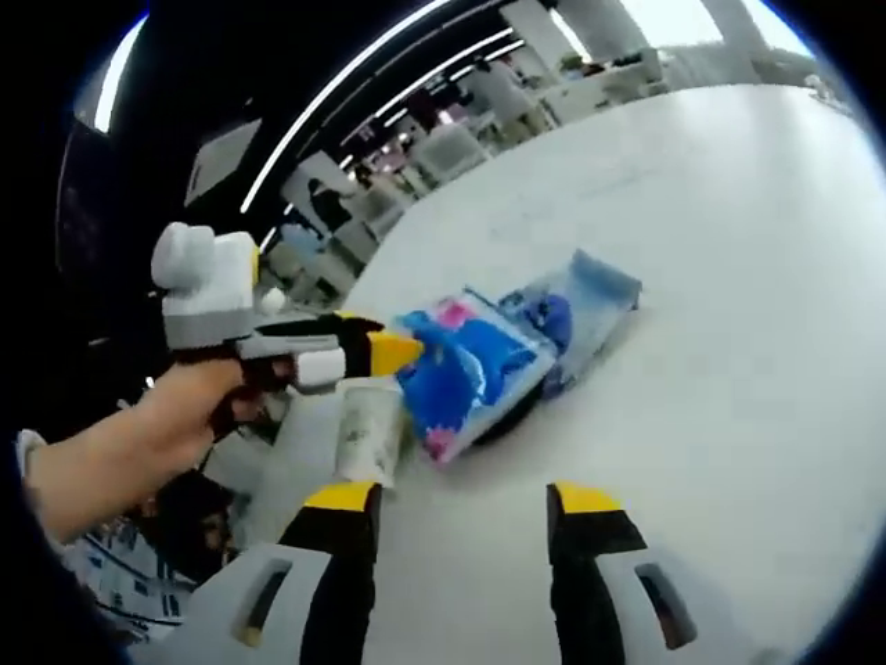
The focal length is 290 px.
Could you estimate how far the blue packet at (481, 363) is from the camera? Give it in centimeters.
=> 19
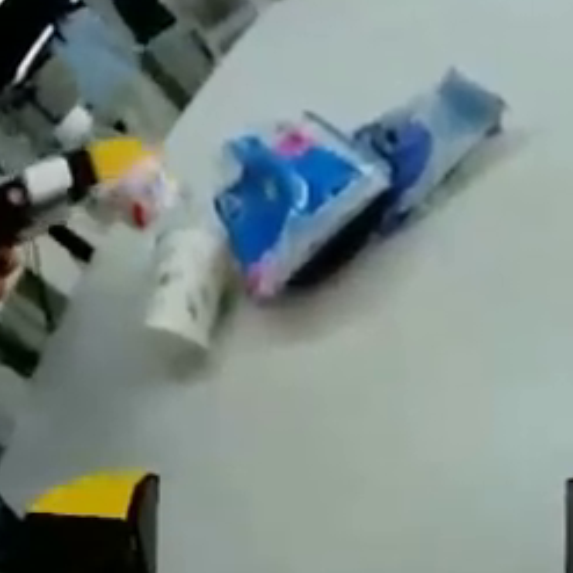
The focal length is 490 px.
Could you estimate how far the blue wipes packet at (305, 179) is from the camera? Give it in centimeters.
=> 30
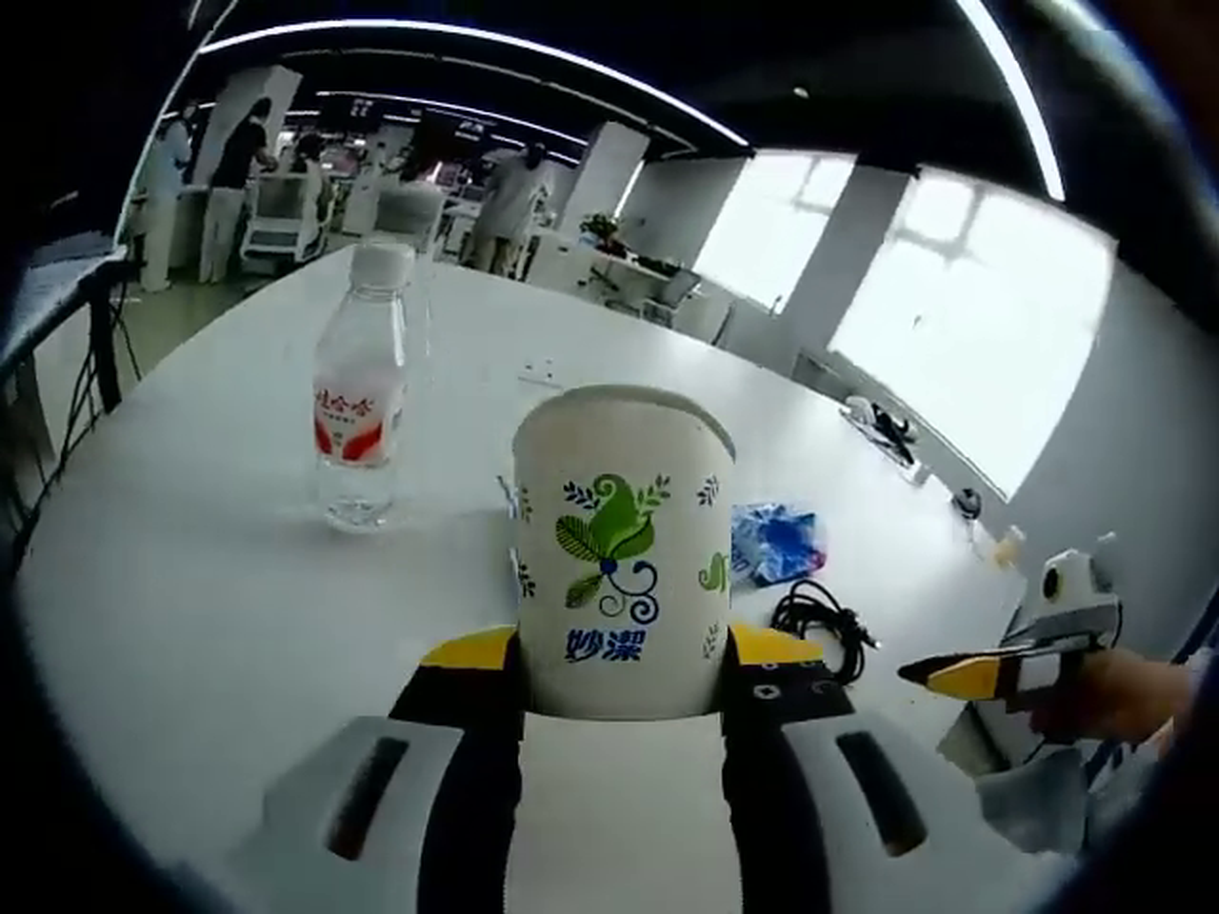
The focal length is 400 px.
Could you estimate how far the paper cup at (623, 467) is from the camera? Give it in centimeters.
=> 9
